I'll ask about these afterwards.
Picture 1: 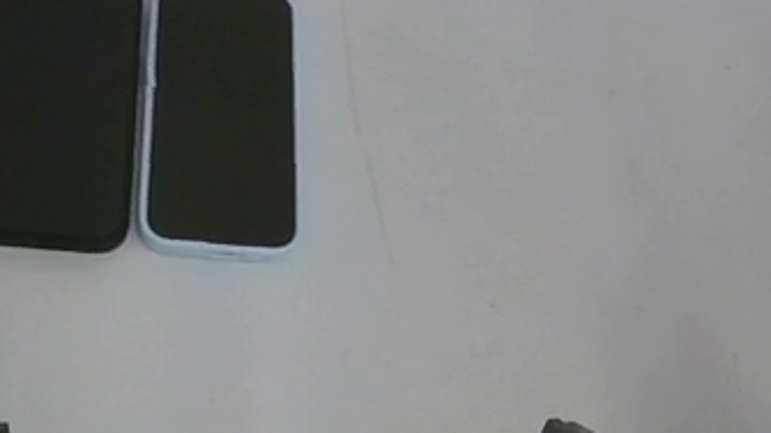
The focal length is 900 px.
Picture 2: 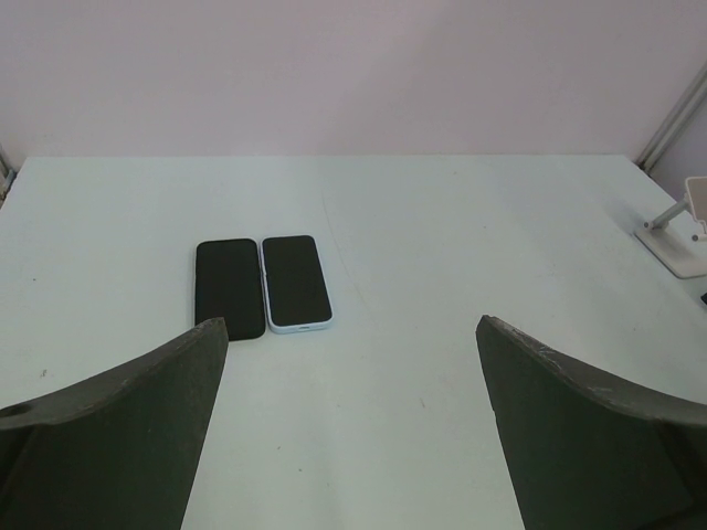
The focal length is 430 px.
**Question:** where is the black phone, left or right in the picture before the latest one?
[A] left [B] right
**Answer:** A

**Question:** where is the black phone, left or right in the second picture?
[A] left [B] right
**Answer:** A

